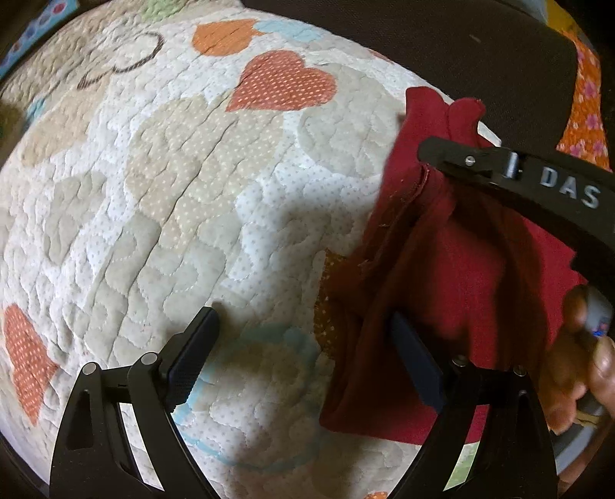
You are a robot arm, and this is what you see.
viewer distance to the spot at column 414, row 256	4.4 inches
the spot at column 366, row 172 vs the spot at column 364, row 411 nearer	the spot at column 364, row 411
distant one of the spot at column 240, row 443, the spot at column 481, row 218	the spot at column 481, row 218
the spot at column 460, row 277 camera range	4.5 inches
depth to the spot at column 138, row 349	3.9 inches
